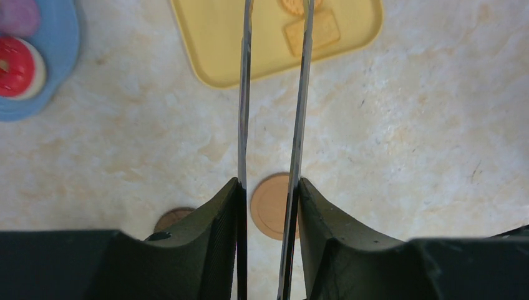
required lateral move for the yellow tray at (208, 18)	left
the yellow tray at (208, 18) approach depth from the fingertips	231 millimeters
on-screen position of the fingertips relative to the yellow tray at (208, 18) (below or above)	below
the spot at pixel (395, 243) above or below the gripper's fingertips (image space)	below
